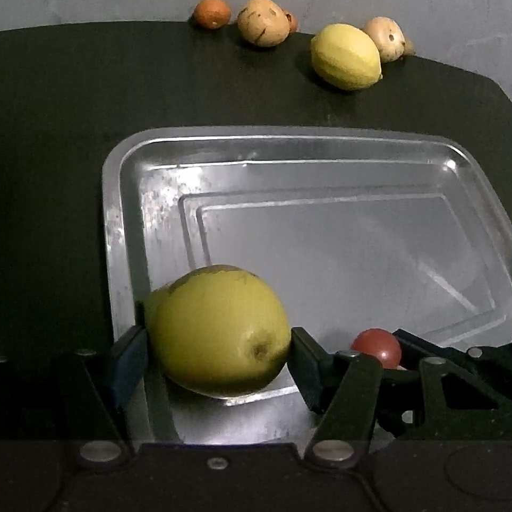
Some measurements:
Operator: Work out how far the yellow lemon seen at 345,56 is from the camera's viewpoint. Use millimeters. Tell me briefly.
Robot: Roughly 284 mm.
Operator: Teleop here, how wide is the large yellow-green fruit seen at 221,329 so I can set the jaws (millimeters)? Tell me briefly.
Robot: Roughly 50 mm.
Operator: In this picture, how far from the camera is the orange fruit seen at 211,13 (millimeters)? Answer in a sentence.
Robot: The orange fruit seen at 211,13 sits about 305 mm away.
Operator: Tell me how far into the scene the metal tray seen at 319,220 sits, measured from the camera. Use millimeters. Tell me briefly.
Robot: About 241 mm.
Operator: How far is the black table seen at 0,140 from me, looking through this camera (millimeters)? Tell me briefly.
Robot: Roughly 219 mm from the viewpoint.
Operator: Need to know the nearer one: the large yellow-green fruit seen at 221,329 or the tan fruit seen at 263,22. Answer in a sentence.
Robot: The large yellow-green fruit sits closer.
